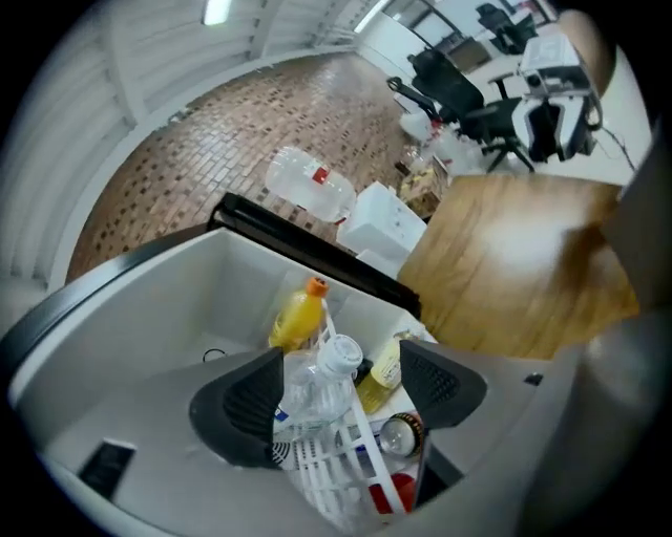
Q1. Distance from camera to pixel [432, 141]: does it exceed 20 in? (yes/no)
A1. Yes.

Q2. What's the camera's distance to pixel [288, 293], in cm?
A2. Roughly 27.2 cm.

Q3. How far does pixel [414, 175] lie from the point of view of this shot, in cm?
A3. Roughly 152.8 cm.

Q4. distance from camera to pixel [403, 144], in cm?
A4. Roughly 190.3 cm.

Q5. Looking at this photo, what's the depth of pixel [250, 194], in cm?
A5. Roughly 90.3 cm.

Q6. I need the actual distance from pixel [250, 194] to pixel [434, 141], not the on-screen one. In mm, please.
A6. Roughly 1720 mm.

